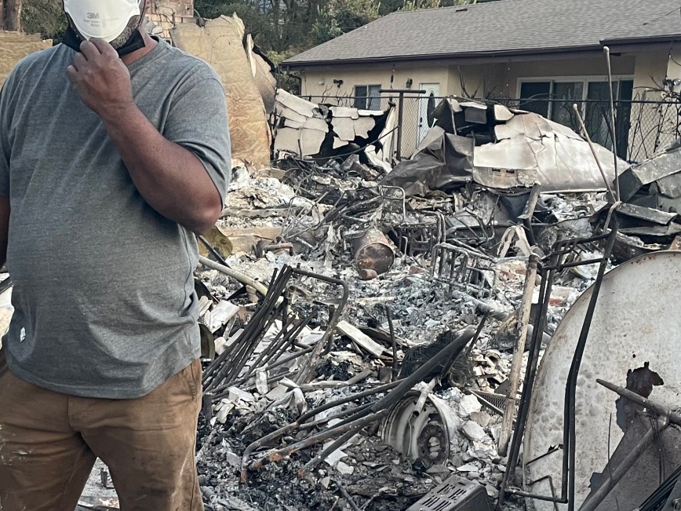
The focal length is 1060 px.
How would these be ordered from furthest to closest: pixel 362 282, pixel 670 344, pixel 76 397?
pixel 362 282 > pixel 670 344 > pixel 76 397

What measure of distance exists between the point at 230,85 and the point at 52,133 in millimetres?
18111

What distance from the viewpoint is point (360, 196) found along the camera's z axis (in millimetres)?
15940

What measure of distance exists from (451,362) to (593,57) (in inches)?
794

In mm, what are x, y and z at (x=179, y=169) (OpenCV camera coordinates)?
(-354, -188, 2312)

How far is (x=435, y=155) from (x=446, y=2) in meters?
28.8

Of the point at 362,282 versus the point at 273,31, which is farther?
the point at 273,31

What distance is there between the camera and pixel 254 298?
853 cm

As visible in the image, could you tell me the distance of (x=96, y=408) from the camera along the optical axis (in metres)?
2.45

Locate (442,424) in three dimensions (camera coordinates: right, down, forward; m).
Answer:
(0.50, 0.83, 5.29)

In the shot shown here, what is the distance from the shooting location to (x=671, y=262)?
4303 millimetres

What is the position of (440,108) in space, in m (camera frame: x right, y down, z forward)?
(1.59, -2.38, 17.83)

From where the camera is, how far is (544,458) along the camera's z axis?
15.7ft

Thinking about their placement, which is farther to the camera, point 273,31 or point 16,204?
point 273,31

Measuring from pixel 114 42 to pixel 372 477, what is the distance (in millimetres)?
3265

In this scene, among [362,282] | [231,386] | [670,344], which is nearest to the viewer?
[670,344]

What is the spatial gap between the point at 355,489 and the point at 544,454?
0.90 meters

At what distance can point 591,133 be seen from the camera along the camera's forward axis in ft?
79.4

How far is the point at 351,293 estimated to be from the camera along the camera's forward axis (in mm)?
10422

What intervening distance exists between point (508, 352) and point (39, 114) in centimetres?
599

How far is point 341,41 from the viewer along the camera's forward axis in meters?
32.9

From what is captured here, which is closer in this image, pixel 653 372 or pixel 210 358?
pixel 653 372

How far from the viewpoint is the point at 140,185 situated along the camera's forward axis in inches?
91.8
